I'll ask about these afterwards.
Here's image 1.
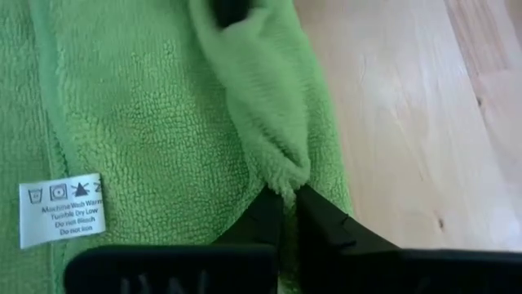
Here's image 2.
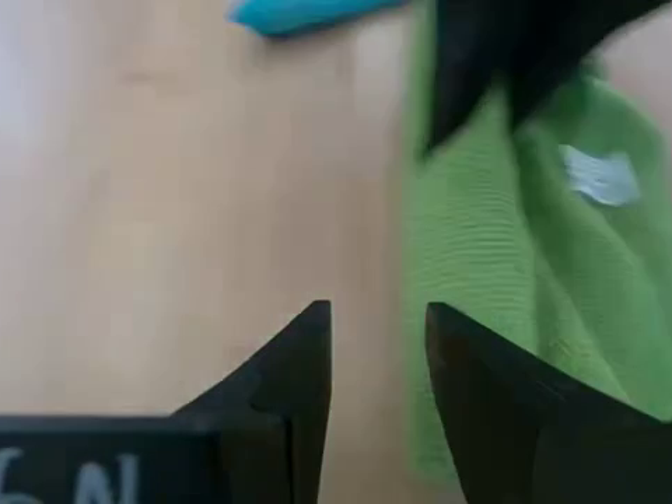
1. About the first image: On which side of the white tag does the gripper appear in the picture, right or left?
right
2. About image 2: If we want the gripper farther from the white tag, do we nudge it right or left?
left
